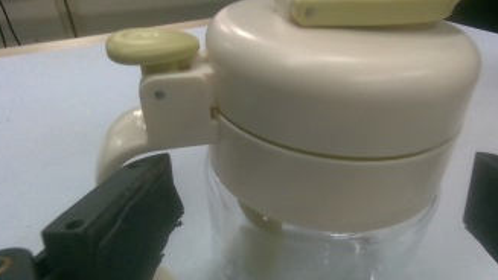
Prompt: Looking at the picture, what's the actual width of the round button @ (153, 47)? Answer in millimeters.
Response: 11 millimeters

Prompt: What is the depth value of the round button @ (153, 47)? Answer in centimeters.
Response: 7.7 centimeters

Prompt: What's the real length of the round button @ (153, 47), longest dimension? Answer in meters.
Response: 0.020 meters

